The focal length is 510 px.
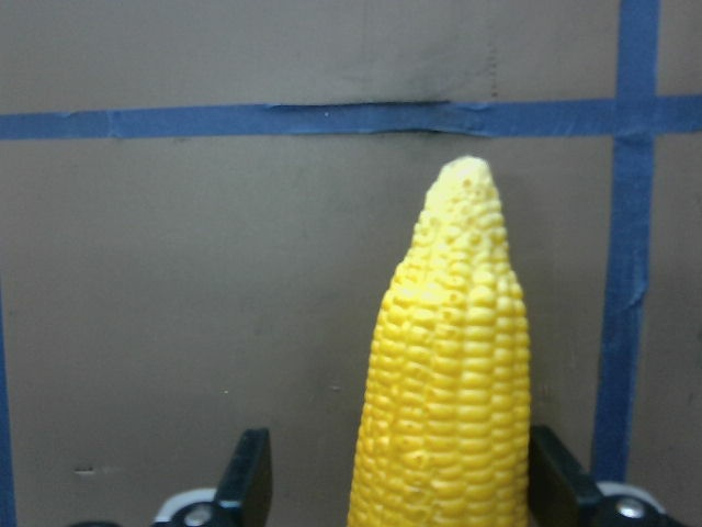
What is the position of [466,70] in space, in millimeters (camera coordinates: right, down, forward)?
(33, -57, 151)

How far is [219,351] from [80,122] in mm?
102

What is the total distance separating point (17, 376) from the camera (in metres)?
0.215

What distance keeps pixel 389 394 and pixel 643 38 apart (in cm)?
11.7

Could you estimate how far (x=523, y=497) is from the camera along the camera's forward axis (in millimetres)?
131

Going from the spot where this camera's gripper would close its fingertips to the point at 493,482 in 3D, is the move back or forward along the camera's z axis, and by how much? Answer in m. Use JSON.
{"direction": "back", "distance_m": 0.038}

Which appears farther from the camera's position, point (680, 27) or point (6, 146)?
point (6, 146)

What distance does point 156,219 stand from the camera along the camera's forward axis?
18.7cm

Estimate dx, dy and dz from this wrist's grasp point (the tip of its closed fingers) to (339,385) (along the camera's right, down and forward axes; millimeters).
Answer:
(-17, -16, 13)

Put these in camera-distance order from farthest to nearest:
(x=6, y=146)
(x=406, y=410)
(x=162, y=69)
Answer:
(x=6, y=146), (x=162, y=69), (x=406, y=410)

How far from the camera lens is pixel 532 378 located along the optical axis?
0.509ft

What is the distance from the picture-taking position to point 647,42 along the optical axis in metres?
0.137

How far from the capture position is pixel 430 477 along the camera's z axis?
0.122 meters

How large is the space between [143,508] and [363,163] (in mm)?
162

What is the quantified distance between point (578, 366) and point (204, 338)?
0.127 metres

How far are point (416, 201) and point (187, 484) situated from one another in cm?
13.9

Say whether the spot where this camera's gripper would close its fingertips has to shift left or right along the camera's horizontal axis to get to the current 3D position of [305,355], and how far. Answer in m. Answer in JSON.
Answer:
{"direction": "left", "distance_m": 0.029}

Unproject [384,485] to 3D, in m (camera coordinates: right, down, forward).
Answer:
(0.007, 0.056, 0.127)

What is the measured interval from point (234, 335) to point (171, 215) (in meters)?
0.049

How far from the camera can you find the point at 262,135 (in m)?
0.172

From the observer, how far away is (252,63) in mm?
170

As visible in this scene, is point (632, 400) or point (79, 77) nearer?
point (632, 400)

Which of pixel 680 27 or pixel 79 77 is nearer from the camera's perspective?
pixel 680 27

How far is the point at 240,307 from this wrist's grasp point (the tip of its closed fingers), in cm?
7.1

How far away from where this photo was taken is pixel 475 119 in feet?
0.498

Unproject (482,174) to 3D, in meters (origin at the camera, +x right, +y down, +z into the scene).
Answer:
(0.033, -0.023, 0.132)

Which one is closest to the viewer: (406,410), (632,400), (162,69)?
(406,410)
